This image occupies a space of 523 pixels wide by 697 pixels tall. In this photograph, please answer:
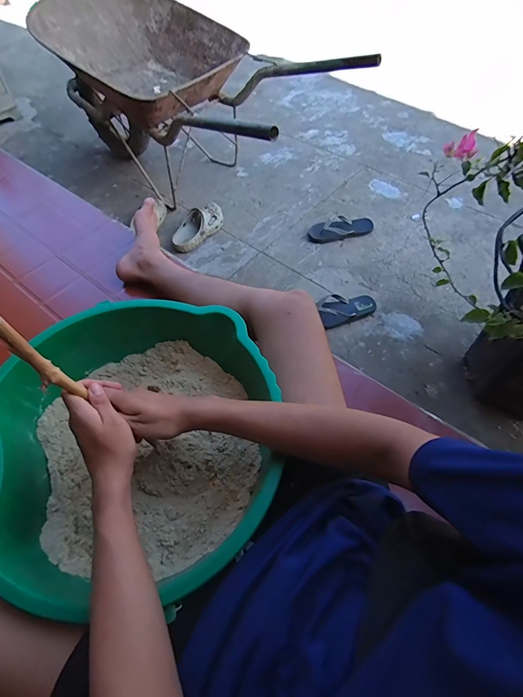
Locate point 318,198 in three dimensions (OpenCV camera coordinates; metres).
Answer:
(0.244, -0.650, 1.582)

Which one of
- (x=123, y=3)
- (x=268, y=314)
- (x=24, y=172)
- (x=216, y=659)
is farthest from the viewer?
(x=123, y=3)

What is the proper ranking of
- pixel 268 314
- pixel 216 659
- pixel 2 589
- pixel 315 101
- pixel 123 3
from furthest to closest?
pixel 315 101
pixel 123 3
pixel 268 314
pixel 2 589
pixel 216 659

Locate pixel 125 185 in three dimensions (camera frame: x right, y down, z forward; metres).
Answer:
(-0.642, -0.761, 1.689)

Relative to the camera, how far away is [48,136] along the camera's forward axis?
203.3 cm

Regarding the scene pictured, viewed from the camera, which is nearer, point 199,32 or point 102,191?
point 199,32

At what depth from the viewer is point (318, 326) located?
627 millimetres

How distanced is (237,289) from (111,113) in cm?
146.2

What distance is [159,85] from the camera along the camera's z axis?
4.803 feet

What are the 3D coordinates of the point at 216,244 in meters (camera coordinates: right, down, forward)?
(-0.181, -0.415, 1.438)

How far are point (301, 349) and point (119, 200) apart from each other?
4.715ft

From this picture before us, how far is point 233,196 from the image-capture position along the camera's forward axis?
1.62m

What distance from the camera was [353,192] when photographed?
1618mm

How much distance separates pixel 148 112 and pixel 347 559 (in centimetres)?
138.1

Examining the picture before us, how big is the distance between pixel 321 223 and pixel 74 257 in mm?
888

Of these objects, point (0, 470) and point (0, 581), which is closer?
point (0, 581)

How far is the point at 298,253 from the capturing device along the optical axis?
54.84 inches

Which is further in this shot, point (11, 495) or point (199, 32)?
point (199, 32)

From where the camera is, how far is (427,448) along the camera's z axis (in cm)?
36.5

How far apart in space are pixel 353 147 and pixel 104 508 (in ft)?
6.42

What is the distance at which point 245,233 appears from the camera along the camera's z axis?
4.867 feet

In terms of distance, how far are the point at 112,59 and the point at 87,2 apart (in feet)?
0.63

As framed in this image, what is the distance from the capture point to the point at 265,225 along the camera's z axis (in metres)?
1.51
